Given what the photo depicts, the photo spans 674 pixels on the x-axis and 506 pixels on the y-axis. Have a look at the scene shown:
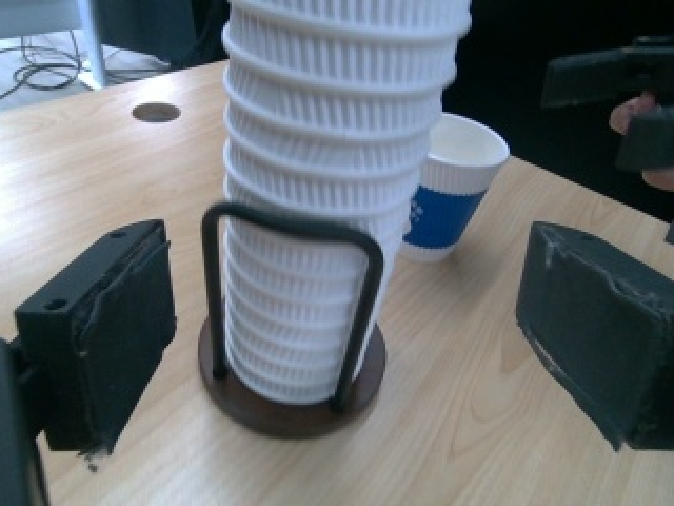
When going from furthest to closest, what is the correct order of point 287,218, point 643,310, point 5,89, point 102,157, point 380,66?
point 5,89 → point 102,157 → point 287,218 → point 380,66 → point 643,310

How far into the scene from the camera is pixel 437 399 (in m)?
0.26

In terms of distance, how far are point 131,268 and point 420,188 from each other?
0.25 m

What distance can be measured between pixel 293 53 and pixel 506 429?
0.23 meters

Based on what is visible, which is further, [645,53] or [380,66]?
[645,53]

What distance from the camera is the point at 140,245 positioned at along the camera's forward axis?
3.45 inches

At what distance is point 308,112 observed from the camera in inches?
5.34

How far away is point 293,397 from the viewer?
9.02 inches

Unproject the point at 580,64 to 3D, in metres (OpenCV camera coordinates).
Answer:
(0.126, -0.098, 0.240)

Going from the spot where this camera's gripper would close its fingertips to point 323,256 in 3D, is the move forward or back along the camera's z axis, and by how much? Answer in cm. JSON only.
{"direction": "forward", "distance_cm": 5.9}

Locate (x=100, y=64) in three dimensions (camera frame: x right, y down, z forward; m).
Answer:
(-0.915, -0.727, 1.716)

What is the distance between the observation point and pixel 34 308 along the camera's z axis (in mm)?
66

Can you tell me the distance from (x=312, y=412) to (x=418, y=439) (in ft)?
0.19

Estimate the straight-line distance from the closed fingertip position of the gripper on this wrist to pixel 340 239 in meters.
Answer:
0.05

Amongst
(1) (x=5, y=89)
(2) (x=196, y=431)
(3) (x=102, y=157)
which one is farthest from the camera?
(1) (x=5, y=89)

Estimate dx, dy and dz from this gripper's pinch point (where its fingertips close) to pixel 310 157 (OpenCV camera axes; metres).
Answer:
(-0.014, -0.032, 0.033)

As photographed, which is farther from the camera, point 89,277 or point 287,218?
point 287,218

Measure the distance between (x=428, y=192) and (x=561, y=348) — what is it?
9.25 inches

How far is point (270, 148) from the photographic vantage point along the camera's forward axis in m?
0.15

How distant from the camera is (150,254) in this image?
90 millimetres

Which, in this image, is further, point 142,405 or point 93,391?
point 142,405

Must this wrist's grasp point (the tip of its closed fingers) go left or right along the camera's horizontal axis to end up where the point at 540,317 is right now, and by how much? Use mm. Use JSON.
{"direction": "right", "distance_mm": 33}

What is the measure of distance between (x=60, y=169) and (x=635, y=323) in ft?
1.37

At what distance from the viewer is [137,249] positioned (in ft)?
0.28

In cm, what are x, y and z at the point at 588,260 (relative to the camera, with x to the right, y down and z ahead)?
(4.0, 0.1, 7.4)

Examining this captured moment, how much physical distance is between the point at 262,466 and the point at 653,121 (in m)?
0.22

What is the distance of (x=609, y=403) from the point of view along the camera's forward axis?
0.07m
